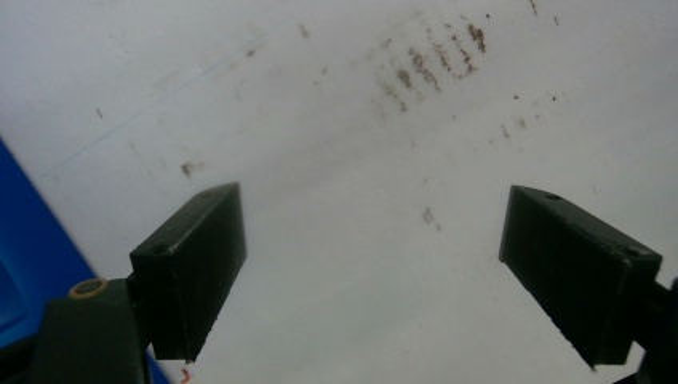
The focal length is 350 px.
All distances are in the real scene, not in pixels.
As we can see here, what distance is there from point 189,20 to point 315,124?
0.291ft

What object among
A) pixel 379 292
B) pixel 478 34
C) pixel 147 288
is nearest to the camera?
pixel 147 288

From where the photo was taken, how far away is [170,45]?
0.627 ft

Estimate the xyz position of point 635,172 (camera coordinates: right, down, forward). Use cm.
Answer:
(17.4, -1.2, 20.3)

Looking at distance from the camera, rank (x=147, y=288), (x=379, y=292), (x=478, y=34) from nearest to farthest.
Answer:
1. (x=147, y=288)
2. (x=478, y=34)
3. (x=379, y=292)

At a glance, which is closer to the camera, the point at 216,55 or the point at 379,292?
the point at 216,55

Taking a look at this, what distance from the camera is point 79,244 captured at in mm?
210

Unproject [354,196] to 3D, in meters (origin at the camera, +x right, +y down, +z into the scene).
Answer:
(0.009, 0.002, 0.205)

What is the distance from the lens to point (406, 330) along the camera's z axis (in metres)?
0.219

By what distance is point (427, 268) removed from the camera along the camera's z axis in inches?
8.37

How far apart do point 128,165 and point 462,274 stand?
21.0cm

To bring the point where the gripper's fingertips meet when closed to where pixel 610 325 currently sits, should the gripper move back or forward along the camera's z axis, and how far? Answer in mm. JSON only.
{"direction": "back", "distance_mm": 45}

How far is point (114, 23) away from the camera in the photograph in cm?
18.9

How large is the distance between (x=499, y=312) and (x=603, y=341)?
162mm

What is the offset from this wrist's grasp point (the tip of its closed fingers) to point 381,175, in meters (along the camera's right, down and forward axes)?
(0.015, -0.017, 0.089)

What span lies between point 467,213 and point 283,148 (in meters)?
0.115

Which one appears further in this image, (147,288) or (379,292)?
(379,292)

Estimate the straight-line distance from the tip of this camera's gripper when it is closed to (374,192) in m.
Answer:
0.092

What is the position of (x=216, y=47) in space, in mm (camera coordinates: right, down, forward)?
(-68, -80, 191)

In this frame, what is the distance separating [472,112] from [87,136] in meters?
0.222

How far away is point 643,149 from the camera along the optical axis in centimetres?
20.0

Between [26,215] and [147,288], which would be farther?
[26,215]

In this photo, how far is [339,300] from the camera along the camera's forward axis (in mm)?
216

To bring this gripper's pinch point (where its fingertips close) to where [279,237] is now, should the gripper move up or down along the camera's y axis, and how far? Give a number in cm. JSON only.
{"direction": "down", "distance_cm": 2.0}

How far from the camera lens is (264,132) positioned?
199mm

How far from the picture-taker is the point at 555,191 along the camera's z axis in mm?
204

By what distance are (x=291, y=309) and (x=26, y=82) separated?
201 mm
